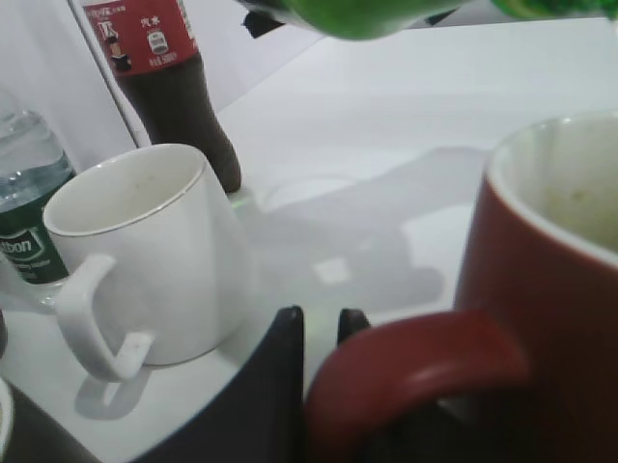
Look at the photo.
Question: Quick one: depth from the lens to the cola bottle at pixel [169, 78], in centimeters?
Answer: 32.2 cm

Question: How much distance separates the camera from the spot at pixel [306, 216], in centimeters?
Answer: 33.3 cm

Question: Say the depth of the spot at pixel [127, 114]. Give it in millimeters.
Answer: 459 mm

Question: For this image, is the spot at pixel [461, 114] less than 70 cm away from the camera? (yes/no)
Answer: Yes

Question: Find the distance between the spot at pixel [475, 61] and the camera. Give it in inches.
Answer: 20.0 in

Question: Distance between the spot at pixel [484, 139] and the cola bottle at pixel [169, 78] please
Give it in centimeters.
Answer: 23.6 cm

